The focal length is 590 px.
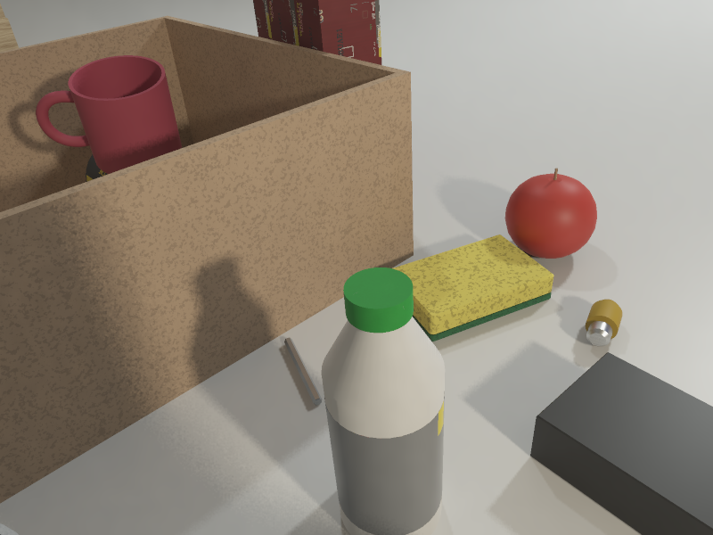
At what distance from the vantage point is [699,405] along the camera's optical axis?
0.34 metres

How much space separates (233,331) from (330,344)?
0.07 metres

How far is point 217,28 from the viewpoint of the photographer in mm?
632

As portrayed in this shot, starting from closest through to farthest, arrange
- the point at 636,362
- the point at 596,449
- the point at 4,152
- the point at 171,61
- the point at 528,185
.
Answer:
the point at 596,449
the point at 636,362
the point at 528,185
the point at 4,152
the point at 171,61

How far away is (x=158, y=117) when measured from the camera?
52.5 cm

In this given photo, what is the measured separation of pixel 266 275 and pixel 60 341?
14.6 centimetres

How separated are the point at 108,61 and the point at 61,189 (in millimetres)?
217

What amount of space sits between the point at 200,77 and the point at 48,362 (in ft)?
1.48

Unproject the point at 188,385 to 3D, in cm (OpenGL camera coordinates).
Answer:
(-12.1, -8.5, -42.6)

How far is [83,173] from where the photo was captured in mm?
708

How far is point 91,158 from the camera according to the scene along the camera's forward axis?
2.019ft

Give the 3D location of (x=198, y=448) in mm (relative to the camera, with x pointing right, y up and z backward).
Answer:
(-103, -118, -384)

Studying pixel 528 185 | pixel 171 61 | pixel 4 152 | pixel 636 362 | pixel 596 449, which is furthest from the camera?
pixel 171 61

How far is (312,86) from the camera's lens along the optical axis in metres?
0.55

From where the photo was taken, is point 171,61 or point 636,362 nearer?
point 636,362

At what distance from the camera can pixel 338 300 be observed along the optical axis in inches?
19.84

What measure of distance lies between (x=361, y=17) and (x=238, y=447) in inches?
14.84

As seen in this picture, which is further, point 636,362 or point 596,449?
point 636,362

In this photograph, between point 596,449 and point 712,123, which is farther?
point 712,123

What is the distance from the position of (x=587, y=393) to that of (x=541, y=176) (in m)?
0.23

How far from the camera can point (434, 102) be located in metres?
0.89

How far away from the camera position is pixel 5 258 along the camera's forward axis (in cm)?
30.8

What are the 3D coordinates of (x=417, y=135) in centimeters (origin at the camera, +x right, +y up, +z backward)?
(8.2, 17.6, -79.2)
